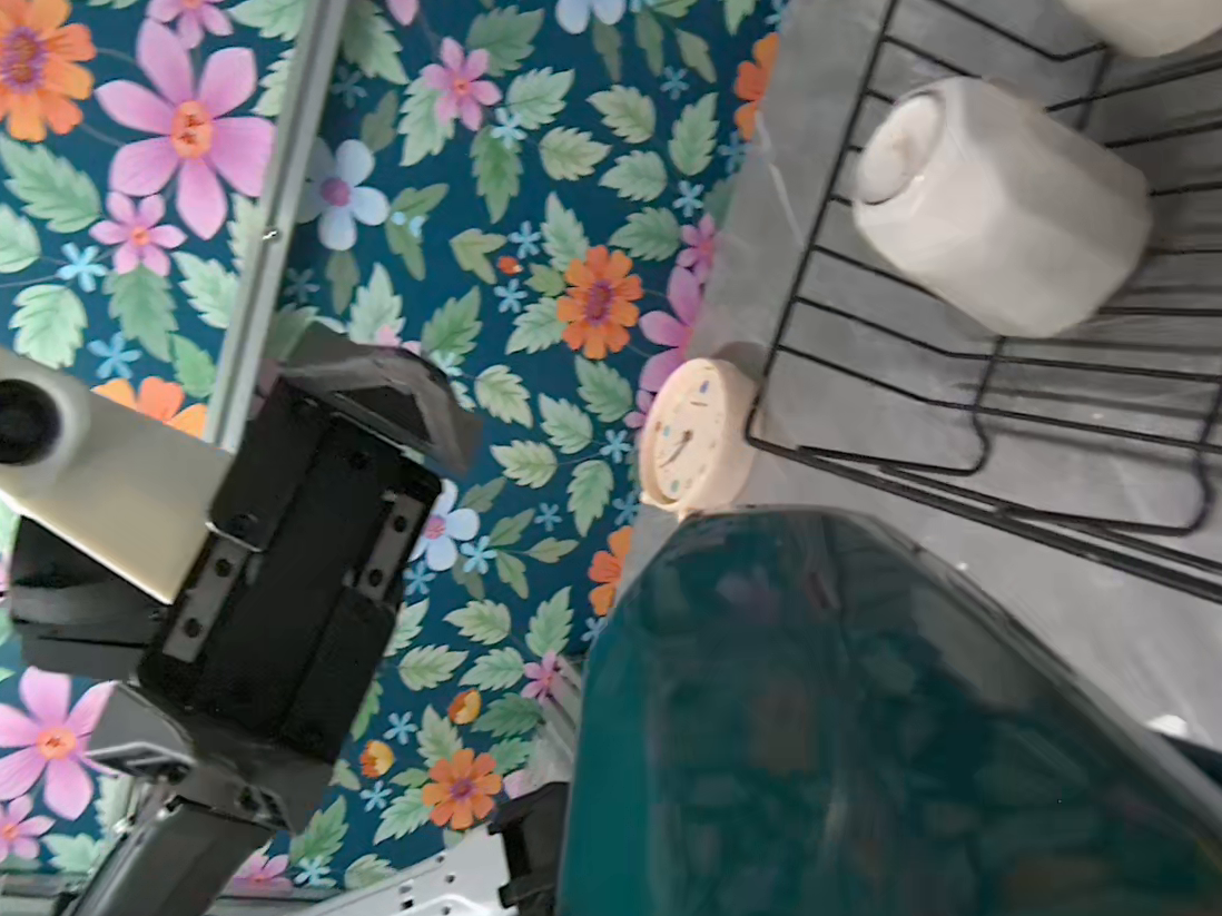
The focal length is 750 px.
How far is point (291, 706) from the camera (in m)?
0.242
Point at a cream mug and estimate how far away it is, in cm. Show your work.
Position in the image: (1001, 207)
Edge pixels: (874, 131), (1122, 285)
Apparent span = √((1122 − 874)² + (285 − 131)²) = 292 px
Real span ≈ 13.0 cm
Depth = focal length × real span / apparent span = 750 × 13.0 / 292 = 33.4 cm
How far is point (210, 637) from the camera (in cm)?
23.8
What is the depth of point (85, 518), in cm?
22.3
